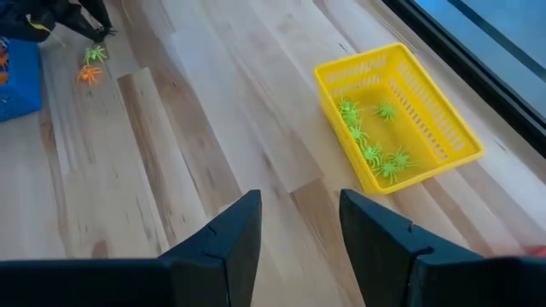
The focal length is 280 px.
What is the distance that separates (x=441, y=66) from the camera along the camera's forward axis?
1.218 ft

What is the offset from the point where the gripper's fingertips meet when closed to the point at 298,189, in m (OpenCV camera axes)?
(0.010, 0.020, 0.191)

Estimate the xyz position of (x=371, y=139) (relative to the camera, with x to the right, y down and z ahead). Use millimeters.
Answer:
(105, -17, 317)

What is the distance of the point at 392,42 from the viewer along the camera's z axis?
39.2 centimetres

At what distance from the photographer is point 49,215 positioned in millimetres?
293

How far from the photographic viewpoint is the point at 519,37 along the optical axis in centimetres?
158.2

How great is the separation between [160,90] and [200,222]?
0.186 m

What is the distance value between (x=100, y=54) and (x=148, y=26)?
79 millimetres

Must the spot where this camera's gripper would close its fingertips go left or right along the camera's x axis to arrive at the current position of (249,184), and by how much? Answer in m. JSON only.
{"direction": "left", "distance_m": 0.043}

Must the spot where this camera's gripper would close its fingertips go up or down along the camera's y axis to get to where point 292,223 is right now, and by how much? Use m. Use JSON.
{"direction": "down", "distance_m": 0.052}

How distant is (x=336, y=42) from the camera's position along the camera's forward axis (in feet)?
1.290

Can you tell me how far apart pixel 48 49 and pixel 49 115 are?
121 mm

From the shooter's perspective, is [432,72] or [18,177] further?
[432,72]

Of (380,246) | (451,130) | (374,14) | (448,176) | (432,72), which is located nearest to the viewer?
(380,246)

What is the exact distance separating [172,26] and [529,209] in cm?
50.6

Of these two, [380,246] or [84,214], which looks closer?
[380,246]

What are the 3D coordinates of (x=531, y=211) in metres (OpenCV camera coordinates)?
(0.263, 0.060, 0.286)

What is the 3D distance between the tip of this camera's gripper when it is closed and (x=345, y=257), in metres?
0.189

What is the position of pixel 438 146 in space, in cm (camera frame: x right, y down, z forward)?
(17.1, -0.8, 29.8)

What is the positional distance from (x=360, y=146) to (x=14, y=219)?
14.95 inches

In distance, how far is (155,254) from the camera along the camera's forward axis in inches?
10.78

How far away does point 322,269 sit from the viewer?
266mm

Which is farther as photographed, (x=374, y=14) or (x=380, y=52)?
(x=374, y=14)

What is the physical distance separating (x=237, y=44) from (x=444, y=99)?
0.900 feet

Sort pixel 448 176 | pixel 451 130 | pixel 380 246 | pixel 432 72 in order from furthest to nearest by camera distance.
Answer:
pixel 432 72 → pixel 448 176 → pixel 451 130 → pixel 380 246

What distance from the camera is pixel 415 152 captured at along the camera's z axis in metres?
0.311

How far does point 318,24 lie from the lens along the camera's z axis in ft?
1.345
